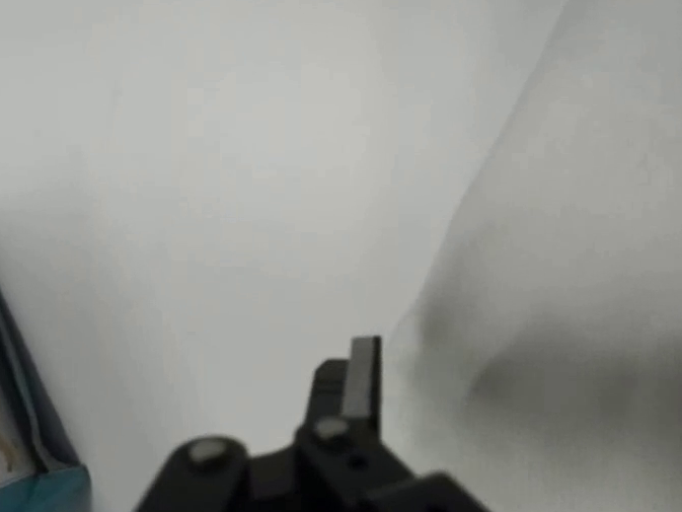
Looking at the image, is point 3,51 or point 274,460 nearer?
point 274,460

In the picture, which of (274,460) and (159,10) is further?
(159,10)

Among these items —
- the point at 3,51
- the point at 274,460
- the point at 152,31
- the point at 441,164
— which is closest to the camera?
the point at 274,460

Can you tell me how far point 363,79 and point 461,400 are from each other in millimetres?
104

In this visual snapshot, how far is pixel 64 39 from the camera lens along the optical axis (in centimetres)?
31.1

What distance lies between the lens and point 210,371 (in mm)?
302

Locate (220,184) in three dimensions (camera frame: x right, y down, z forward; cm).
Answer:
(-4.3, -2.6, 27.7)

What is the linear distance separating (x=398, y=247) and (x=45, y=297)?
0.640 ft

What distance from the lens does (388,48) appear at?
0.742ft

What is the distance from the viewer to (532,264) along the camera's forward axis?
0.184 meters

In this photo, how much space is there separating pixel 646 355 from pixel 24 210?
28.6cm

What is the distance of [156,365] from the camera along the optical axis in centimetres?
32.0

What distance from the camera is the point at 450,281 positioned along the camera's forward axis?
0.668 feet

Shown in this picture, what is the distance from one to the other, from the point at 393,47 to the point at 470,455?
121 mm

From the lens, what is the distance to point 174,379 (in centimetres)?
31.6

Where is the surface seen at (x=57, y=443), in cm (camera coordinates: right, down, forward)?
(-13.8, 9.2, 37.2)

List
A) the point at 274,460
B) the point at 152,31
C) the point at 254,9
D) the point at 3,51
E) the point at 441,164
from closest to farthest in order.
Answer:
the point at 274,460, the point at 441,164, the point at 254,9, the point at 152,31, the point at 3,51

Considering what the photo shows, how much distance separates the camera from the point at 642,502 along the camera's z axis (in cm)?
17.0

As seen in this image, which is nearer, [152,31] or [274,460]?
[274,460]

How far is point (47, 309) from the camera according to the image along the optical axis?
1.173ft

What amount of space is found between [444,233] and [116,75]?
151 mm

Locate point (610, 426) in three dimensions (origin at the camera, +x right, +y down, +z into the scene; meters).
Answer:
(0.065, 0.041, 0.173)

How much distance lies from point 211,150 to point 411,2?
96 millimetres
